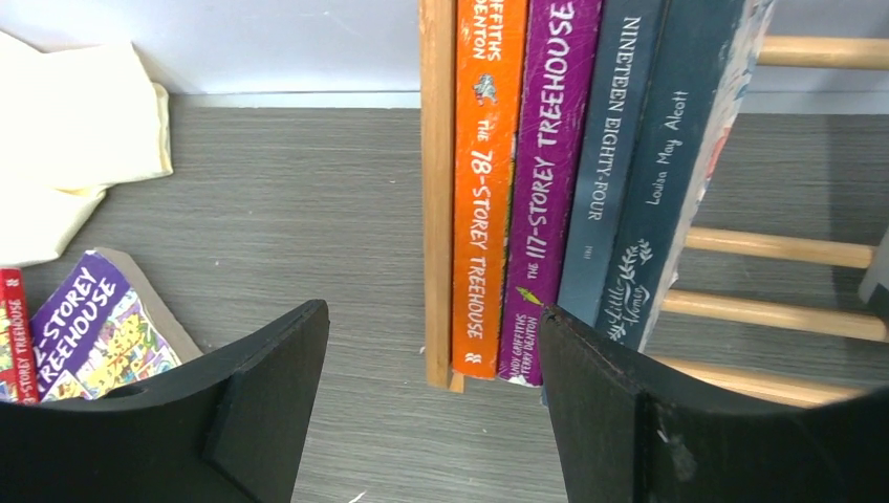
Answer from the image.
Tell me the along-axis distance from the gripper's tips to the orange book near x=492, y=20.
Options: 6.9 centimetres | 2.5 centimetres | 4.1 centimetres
6.9 centimetres

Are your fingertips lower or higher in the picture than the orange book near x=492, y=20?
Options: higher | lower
lower

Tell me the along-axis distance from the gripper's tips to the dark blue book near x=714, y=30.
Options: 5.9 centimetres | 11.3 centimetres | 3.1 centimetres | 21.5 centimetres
5.9 centimetres

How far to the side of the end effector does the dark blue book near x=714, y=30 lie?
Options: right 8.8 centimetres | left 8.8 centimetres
right 8.8 centimetres

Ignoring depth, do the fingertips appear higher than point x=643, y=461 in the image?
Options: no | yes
yes

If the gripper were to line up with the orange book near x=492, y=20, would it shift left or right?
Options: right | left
right

